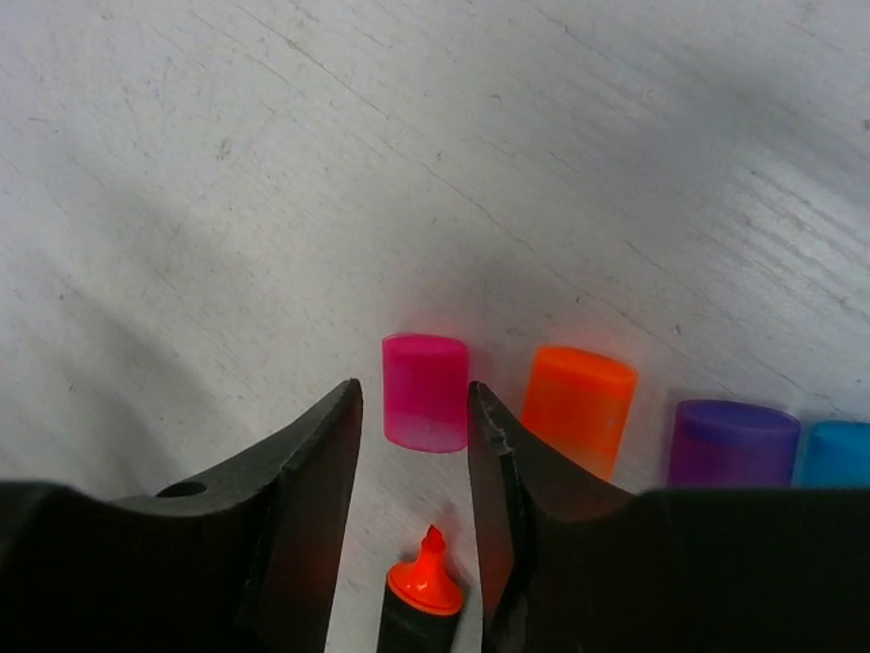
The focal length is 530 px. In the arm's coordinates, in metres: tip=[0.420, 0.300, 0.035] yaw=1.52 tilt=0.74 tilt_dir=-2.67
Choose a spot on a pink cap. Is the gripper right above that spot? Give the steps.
Pink cap: pixel (424, 366)
Going straight down, the gripper lands at: (416, 390)
Error right in the image ≈ 0.003 m
Error up in the image ≈ 0.008 m
Image right, in the arm's axes = (cos(yaw), sin(yaw)) = (cos(1.52), sin(1.52)) = (0.051, 0.999)
Image up, in the arm's axes = (-sin(yaw), cos(yaw)) = (-0.999, 0.051)
Move = error right × image right + error up × image up = 0.003 × (0.051, 0.999) + 0.008 × (-0.999, 0.051) = (-0.008, 0.003) m
New position = tip + move = (0.420, 0.300) + (-0.008, 0.003) = (0.412, 0.303) m
Distance to move = √((-0.008)² + 0.003²) = 0.009 m
Lined up (within 0.02 m)? 0.009 < 0.02, so yes
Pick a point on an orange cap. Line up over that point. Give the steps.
Orange cap: pixel (581, 391)
Going straight down, the gripper lands at: (416, 390)
Error right in the image ≈ 0.045 m
Error up in the image ≈ 0.007 m
Image right, in the arm's axes = (cos(yaw), sin(yaw)) = (cos(1.52), sin(1.52)) = (0.051, 0.999)
Image up, in the arm's axes = (-sin(yaw), cos(yaw)) = (-0.999, 0.051)
Move = error right × image right + error up × image up = 0.045 × (0.051, 0.999) + 0.007 × (-0.999, 0.051) = (-0.005, 0.045) m
New position = tip + move = (0.420, 0.300) + (-0.005, 0.045) = (0.415, 0.345) m
Distance to move = √((-0.005)² + 0.045²) = 0.045 m
Lined up before the move (within 0.02 m)? 0.045 ≥ 0.02, so no
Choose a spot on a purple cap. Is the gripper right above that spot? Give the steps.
Purple cap: pixel (729, 442)
Going straight down, the gripper lands at: (416, 390)
Error right in the image ≈ 0.079 m
Error up in the image ≈ 0.001 m
Image right, in the arm's axes = (cos(yaw), sin(yaw)) = (cos(1.52), sin(1.52)) = (0.051, 0.999)
Image up, in the arm's axes = (-sin(yaw), cos(yaw)) = (-0.999, 0.051)
Move = error right × image right + error up × image up = 0.079 × (0.051, 0.999) + 0.001 × (-0.999, 0.051) = (0.003, 0.079) m
New position = tip + move = (0.420, 0.300) + (0.003, 0.079) = (0.423, 0.379) m
Distance to move = √(0.003² + 0.079²) = 0.079 m
Lined up (within 0.02 m)? 0.079 ≥ 0.02, so no
